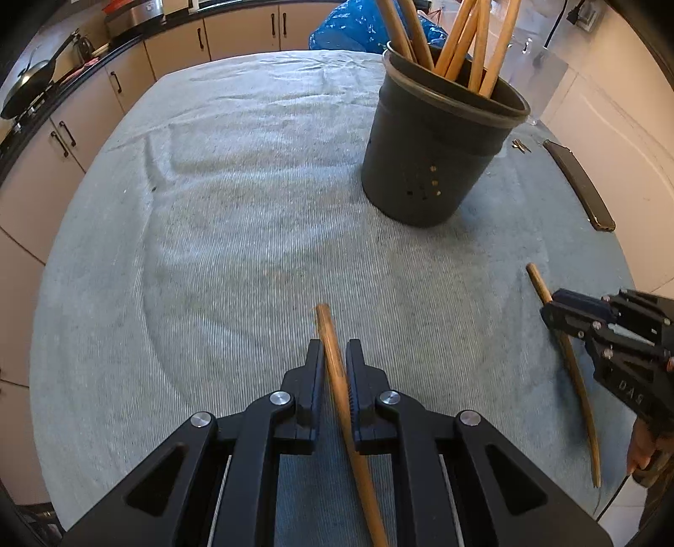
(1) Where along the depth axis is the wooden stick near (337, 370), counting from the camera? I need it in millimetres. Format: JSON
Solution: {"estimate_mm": 117}
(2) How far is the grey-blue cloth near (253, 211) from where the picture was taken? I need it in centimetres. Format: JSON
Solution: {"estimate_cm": 15.9}
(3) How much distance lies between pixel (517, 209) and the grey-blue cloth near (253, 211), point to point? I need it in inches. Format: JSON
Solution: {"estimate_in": 8.7}
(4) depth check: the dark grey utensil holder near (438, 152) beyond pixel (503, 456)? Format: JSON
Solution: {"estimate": true}
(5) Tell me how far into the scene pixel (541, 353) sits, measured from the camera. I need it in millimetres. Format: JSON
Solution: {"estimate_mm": 136}
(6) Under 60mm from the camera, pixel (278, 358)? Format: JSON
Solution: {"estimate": false}
